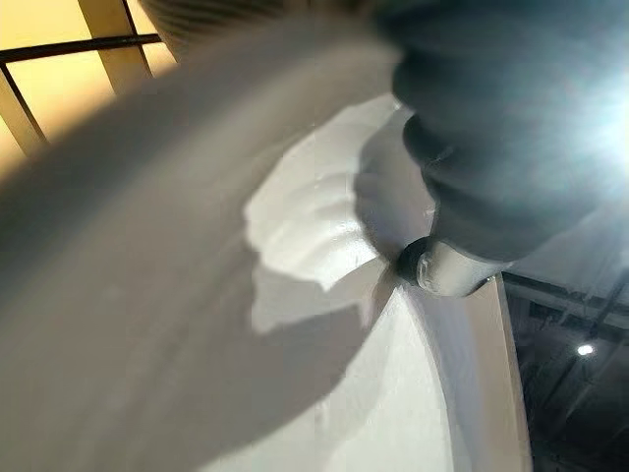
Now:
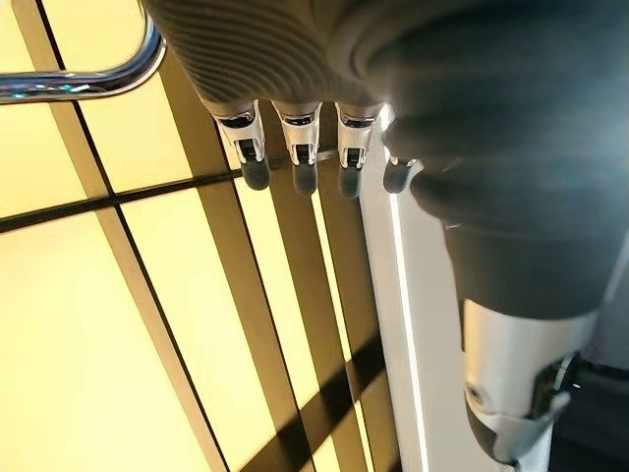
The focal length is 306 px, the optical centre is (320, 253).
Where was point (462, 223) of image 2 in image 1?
on the gripper
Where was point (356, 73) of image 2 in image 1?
moved
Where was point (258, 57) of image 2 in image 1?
moved
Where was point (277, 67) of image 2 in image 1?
moved
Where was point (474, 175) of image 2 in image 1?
on the gripper
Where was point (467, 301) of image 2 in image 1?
on the gripper
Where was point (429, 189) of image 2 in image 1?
on the gripper
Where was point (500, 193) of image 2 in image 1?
on the gripper
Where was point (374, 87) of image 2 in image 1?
moved
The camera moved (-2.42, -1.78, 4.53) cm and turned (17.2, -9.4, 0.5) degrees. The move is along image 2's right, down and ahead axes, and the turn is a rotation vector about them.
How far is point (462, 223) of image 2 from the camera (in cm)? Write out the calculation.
In image 1: it moves with the camera, so can't triangulate
Depth by eye ≈ 6.5 cm
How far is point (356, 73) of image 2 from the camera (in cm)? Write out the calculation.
In image 1: it moved, so can't triangulate
Depth by eye ≈ 6.3 cm
